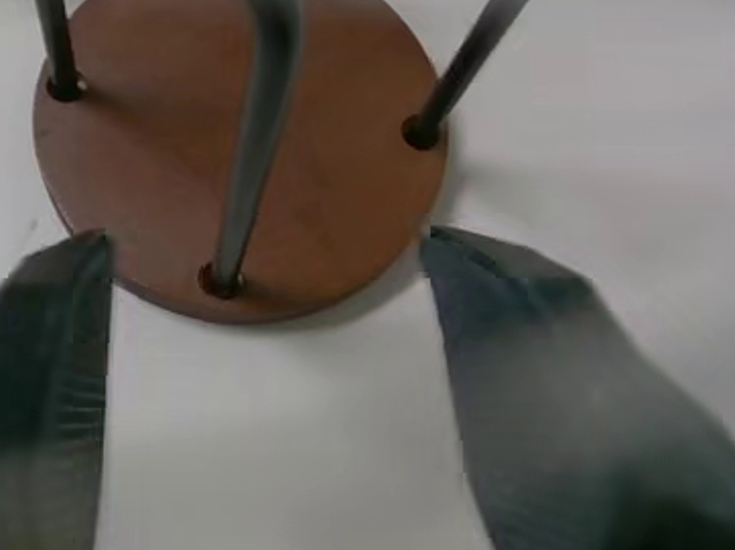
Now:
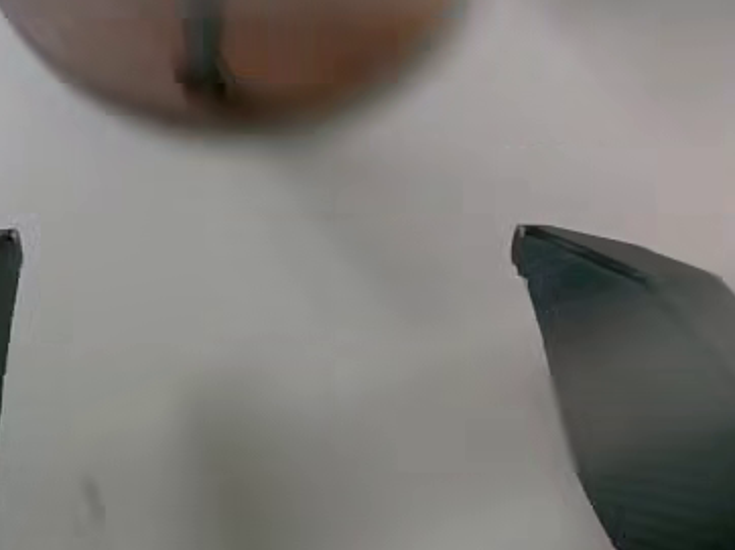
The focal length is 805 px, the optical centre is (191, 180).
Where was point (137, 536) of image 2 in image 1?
out of view
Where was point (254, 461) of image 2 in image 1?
out of view
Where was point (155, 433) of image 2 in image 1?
out of view
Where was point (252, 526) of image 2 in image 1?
out of view
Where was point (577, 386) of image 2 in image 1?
on the gripper
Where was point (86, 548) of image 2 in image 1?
out of view
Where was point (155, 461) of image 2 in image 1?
out of view
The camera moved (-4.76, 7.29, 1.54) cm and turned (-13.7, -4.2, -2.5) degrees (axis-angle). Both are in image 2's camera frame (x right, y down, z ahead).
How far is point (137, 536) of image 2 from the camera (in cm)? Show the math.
Match in image 1: out of view, so can't triangulate
Depth ≈ 13.8 cm
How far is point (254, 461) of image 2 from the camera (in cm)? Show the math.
Match in image 1: out of view, so can't triangulate
Depth ≈ 14.2 cm
